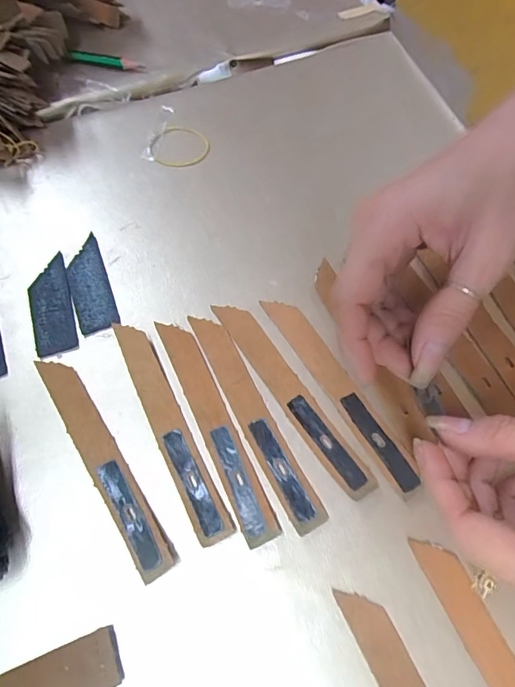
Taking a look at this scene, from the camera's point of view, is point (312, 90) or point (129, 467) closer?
point (129, 467)

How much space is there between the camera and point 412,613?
0.197m

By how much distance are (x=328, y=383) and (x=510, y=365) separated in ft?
0.325

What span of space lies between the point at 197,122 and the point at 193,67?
5.9 centimetres

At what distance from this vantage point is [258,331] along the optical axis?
0.830ft

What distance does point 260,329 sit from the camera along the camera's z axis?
25.3 cm

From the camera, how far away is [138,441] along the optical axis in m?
0.231

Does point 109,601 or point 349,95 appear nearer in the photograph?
point 109,601

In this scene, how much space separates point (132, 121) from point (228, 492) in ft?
0.877

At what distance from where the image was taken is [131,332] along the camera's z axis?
25.1 cm

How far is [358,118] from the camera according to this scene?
320 millimetres

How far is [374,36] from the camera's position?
356mm

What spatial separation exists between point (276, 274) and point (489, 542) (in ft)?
0.569

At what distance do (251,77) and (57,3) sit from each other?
15.4cm

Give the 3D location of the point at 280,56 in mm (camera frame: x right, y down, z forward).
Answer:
(18, -227, 354)

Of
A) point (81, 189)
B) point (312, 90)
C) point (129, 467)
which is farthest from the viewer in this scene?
point (312, 90)

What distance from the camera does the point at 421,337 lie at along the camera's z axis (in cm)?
20.7

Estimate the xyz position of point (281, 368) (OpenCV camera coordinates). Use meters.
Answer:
(0.013, 0.013, 0.243)

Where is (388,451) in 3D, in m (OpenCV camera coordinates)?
(0.065, 0.054, 0.224)

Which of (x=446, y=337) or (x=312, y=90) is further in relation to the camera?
(x=312, y=90)

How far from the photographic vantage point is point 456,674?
7.45 inches

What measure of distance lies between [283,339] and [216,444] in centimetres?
6.8

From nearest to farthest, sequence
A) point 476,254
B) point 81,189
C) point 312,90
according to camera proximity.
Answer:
point 476,254, point 81,189, point 312,90
